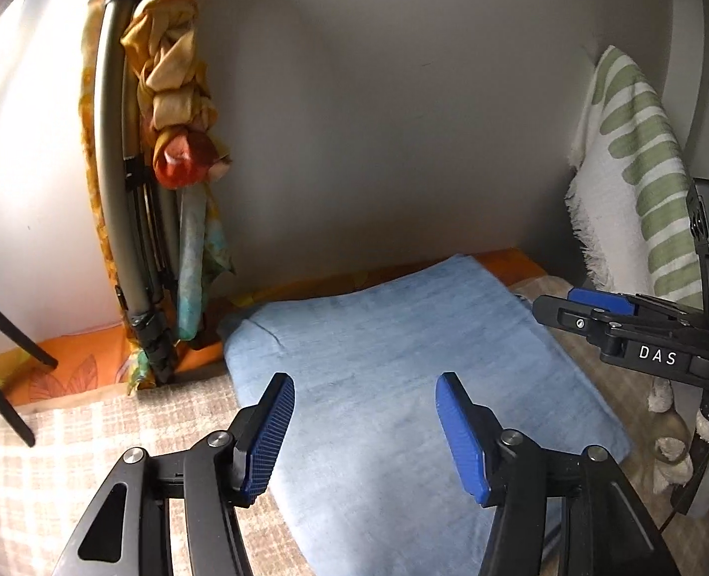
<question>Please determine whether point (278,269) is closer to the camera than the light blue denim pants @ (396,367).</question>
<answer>No</answer>
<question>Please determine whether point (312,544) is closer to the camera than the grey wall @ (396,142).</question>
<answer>Yes</answer>
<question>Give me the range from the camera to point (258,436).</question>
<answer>0.076 meters or so.</answer>
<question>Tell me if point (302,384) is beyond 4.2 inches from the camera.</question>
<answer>Yes</answer>
